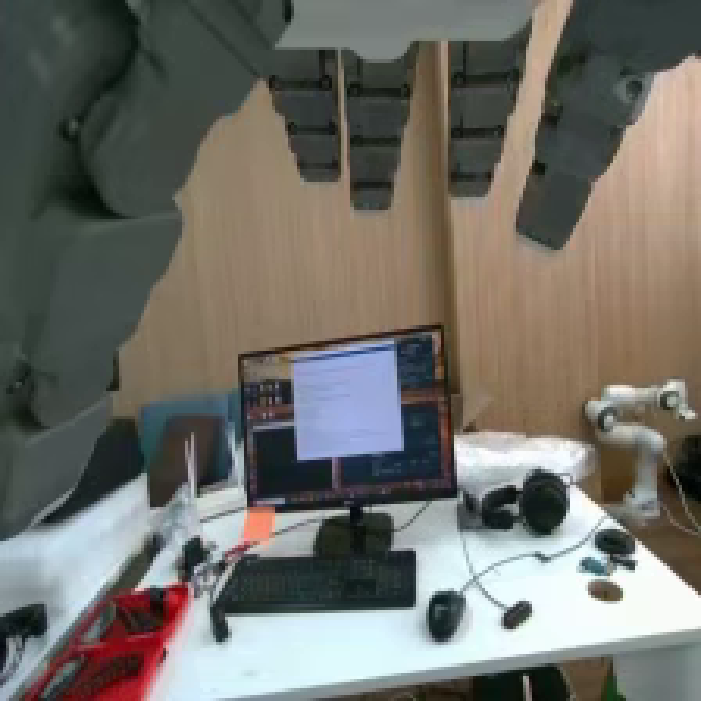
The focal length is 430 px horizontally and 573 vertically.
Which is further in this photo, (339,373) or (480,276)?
(480,276)

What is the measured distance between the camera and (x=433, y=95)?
2694 mm

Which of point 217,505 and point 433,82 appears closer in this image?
point 217,505

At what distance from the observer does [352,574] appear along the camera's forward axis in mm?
957

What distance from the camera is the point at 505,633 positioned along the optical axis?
2.496 feet

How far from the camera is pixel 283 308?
9.095 feet

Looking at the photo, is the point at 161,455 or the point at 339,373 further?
the point at 161,455

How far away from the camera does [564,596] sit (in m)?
0.820

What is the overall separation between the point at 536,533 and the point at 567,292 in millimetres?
1871

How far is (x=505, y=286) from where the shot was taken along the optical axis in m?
2.570

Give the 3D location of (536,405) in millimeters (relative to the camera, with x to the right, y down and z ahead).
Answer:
(1114, 260, 2623)

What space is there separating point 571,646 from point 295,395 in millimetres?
711

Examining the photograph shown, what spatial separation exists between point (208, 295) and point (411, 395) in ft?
6.719

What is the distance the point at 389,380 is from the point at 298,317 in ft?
5.824

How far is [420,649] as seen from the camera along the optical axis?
75.7 centimetres

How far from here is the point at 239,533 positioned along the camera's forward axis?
1231mm

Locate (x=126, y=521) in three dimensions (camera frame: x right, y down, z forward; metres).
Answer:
(-0.663, 0.377, 1.236)

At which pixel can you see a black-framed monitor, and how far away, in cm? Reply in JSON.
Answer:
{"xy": [348, 420], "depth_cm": 108.8}
